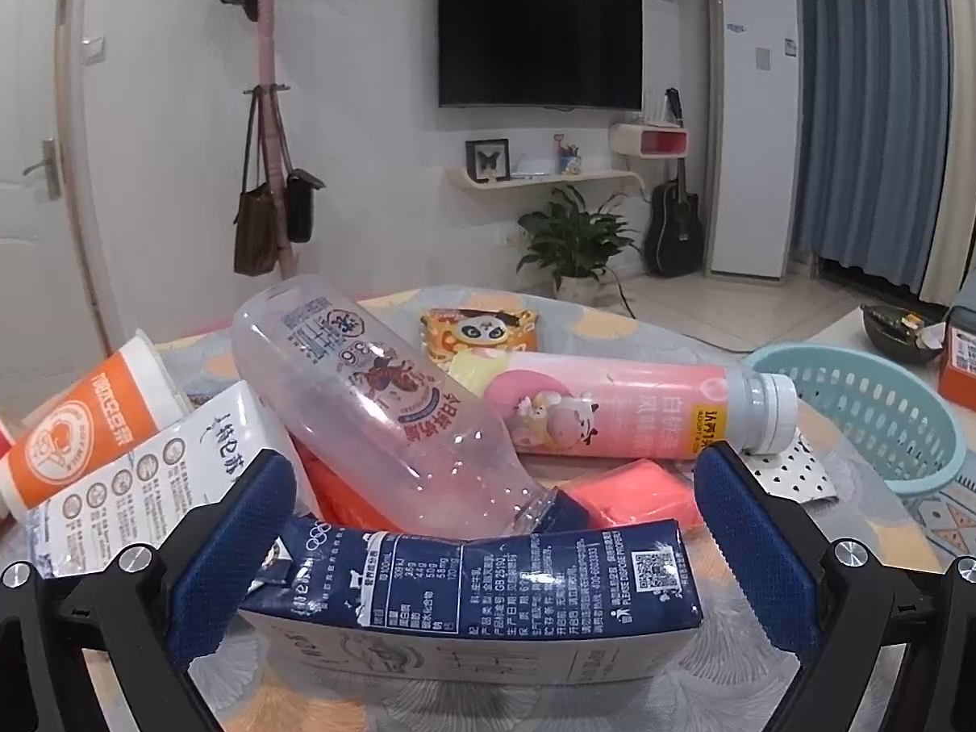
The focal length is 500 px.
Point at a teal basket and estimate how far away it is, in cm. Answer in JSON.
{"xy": [893, 418], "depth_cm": 43.1}
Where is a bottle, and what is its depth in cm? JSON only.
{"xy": [414, 443], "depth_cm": 16.3}
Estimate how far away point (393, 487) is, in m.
0.161
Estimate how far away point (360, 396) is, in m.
0.168
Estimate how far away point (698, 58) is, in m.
2.368
